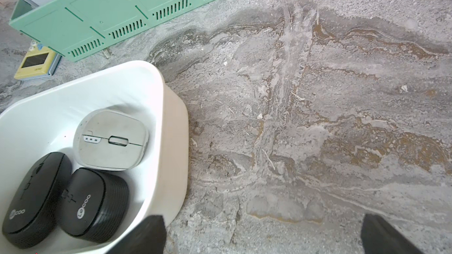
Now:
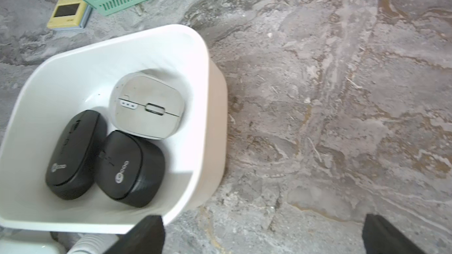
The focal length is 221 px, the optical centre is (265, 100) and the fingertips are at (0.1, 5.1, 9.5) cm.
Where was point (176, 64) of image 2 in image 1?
[140, 98]
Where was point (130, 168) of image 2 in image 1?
[91, 201]
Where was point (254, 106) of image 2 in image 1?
[214, 127]
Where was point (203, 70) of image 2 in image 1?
[160, 97]
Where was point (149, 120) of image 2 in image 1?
[112, 152]
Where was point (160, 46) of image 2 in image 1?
[123, 82]
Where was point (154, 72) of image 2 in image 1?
[119, 107]
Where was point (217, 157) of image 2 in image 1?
[177, 178]
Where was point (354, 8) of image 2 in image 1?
[293, 34]
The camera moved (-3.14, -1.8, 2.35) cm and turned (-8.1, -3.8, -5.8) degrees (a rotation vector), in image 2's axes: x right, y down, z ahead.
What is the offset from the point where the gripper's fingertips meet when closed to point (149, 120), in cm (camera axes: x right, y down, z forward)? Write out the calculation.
Match in image 1: (112, 152)
Lens distortion: small
Corrected for the turn = (112, 152) rotated by (8.1, 3.8, 5.8) degrees = (133, 104)
Parallax in x = 133 − 149 = -16 px
Pixels from centre = 133 − 265 = -132 px
Depth = (focal length × move right − pixels from centre × move ahead) / parallax = (221 × (-3.14) − (-132) × 2.35) / (-16) = (-693.94 − (-310.2)) / (-16) = -383.74 / (-16) = 24.0 cm
Right of the camera ≈ -12.5 cm
Down from the camera ≈ 2.0 cm
From the fingertips = (right, down, depth) − fingertips = (-12.5, 2.0, 24.0) − (0.1, 5.1, 9.5) = (-12.6, -3.1, 14.5) cm
Between the fingers? no
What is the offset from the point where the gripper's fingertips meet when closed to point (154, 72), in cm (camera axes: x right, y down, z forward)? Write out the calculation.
Match in image 1: (119, 107)
Lens distortion: small
Corrected for the turn = (119, 107) rotated by (8.1, 3.8, 5.8) degrees = (139, 62)
Parallax in x = 139 − 154 = -15 px
Pixels from centre = 139 − 265 = -126 px
Depth = (focal length × move right − pixels from centre × move ahead) / parallax = (221 × (-3.14) − (-126) × 2.35) / (-15) = (-693.94 − (-296.1)) / (-15) = -397.84 / (-15) = 26.5 cm
Right of the camera ≈ -13.2 cm
Down from the camera ≈ -3.1 cm
From the fingertips = (right, down, depth) − fingertips = (-13.2, -3.1, 26.5) − (0.1, 5.1, 9.5) = (-13.3, -8.2, 17.0) cm
Between the fingers? no
